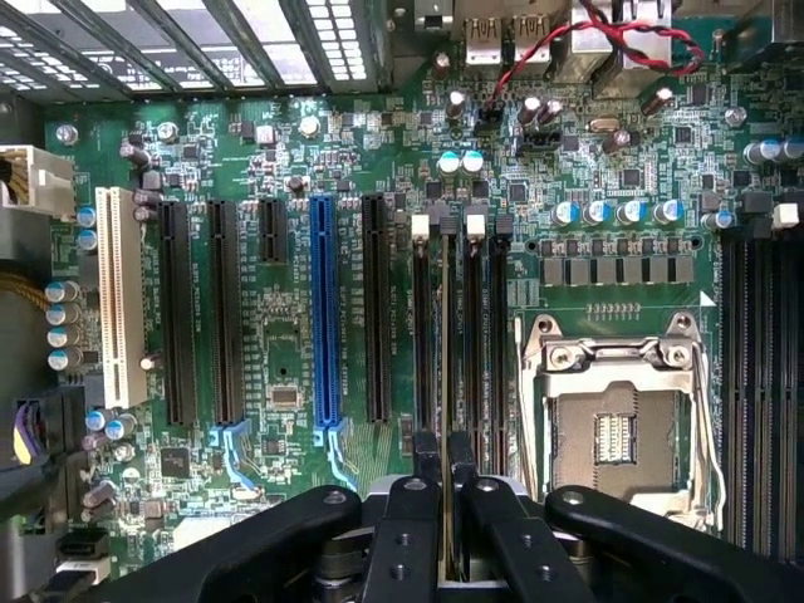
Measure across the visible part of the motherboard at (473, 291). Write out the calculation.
Actual span: about 27.0 cm
Endpoints: (51, 322), (723, 274)
Span in the image = sqrt((723 - 51)^2 + (322 - 274)^2) = 674 px
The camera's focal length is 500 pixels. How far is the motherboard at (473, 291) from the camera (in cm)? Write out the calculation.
Distance from the camera = focal length * actual span / span in the image = 500 * 27.0 / 674 = 20.0 cm
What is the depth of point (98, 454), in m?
0.21
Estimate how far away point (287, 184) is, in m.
0.20
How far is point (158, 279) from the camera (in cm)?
20.2
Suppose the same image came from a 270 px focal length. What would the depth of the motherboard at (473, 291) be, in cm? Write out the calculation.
Distance from the camera = focal length * actual span / span in the image = 270 * 27.0 / 674 = 10.8 cm
